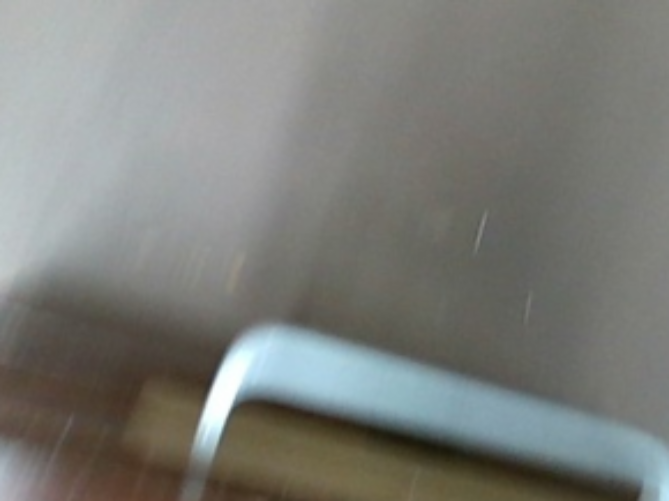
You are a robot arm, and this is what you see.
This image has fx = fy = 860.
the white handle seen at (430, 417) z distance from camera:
28.6 centimetres.
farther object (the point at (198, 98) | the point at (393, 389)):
The point at (198, 98).
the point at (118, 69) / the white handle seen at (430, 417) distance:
22.3 centimetres.
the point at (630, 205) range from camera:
44.5 centimetres.
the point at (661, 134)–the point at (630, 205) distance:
4.0 centimetres.
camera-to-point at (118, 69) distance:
40.1 centimetres.
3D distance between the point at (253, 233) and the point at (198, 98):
6.8 centimetres.
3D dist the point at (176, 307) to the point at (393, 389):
16.5 centimetres.
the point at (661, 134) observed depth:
44.3 centimetres.
